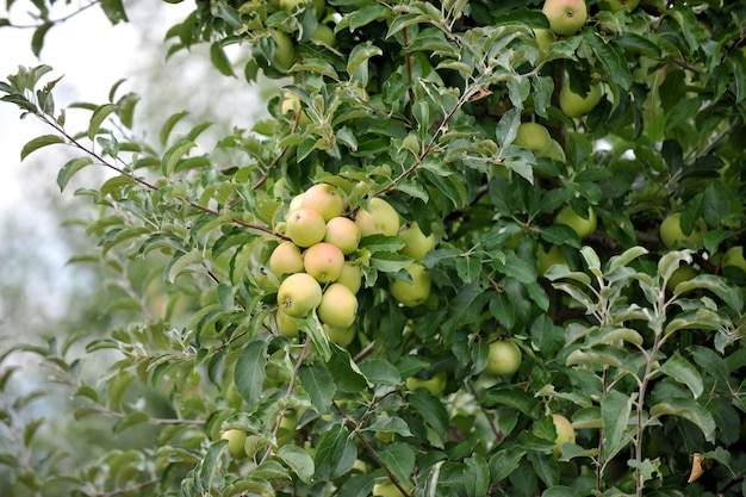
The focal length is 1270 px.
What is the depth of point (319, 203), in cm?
170.2
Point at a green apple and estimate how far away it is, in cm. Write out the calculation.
Pixel: (677, 234)
Endpoints: (660, 230), (706, 233)
Size in pixels = √((706 − 660)² + (233 − 230)²) = 46 px
Physical size ≈ 7.1 cm
Depth = focal length × physical size ÷ size in pixels = 1270 × 7.1 ÷ 46 = 196.0 cm
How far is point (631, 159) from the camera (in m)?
2.153
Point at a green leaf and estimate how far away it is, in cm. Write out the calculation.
Pixel: (252, 371)
Endpoints: (247, 402), (256, 339)
Size in pixels = √((256 − 247)² + (402 − 339)²) = 64 px
Physical size ≈ 8.5 cm
Depth = focal length × physical size ÷ size in pixels = 1270 × 8.5 ÷ 64 = 168.7 cm
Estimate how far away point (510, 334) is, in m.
1.852
